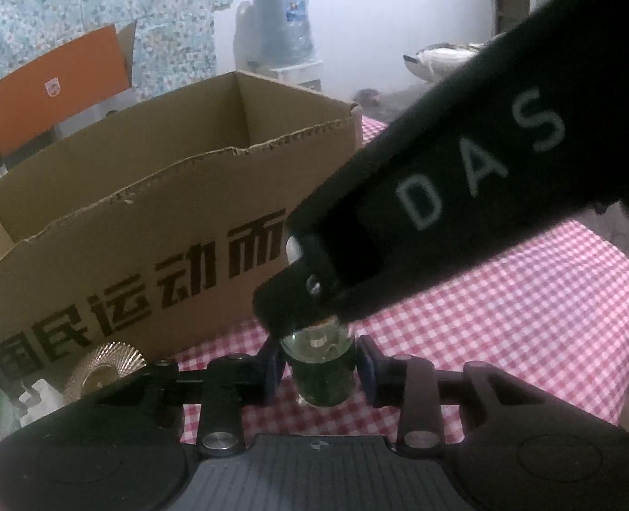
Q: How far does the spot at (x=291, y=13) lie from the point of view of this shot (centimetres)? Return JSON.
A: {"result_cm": 125.0}
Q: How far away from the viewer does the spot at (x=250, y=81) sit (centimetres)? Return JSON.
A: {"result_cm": 27.7}
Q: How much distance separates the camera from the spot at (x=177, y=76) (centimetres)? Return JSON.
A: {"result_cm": 135.0}
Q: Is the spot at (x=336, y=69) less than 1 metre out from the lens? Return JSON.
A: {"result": false}
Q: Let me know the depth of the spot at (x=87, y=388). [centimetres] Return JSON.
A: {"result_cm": 12.9}
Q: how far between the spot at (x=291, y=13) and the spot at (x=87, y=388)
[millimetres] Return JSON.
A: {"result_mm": 1604}
